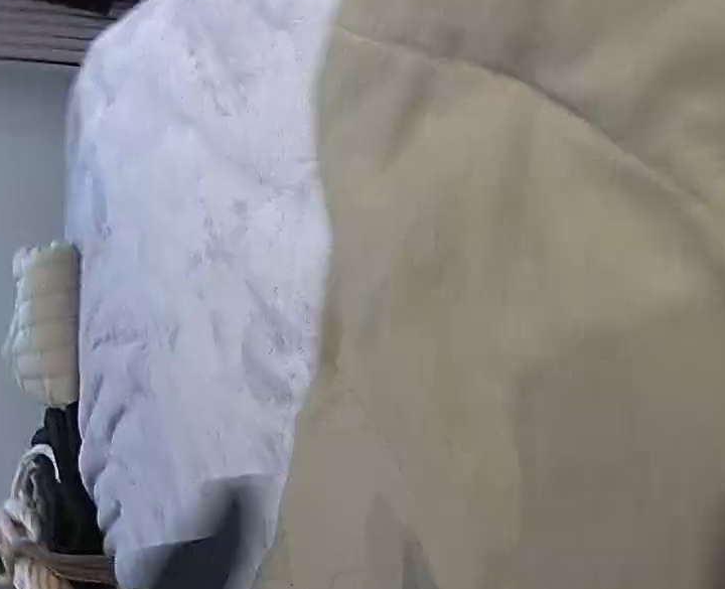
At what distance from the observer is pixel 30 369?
0.99 meters

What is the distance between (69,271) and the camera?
0.96 meters

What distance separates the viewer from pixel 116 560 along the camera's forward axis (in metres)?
0.76

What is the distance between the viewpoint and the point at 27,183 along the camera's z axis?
1.55 metres

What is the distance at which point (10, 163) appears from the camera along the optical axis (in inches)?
60.01

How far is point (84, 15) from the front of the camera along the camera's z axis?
1369mm

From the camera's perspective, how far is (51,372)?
0.97m
